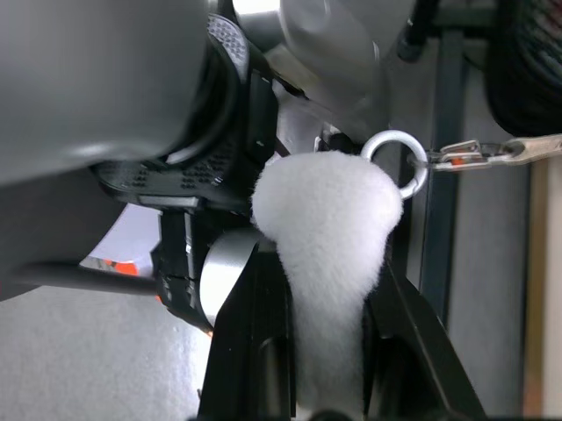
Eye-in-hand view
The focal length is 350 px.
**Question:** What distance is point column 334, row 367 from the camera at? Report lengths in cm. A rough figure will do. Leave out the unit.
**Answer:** 7

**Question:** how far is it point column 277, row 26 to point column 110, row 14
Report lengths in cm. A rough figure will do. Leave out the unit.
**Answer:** 18

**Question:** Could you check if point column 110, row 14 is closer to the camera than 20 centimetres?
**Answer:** Yes.

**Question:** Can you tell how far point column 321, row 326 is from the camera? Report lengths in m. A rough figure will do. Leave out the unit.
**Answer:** 0.07

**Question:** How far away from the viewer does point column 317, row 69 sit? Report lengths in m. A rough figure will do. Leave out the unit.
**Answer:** 0.30

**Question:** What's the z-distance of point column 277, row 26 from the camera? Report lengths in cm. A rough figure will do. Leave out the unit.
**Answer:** 25

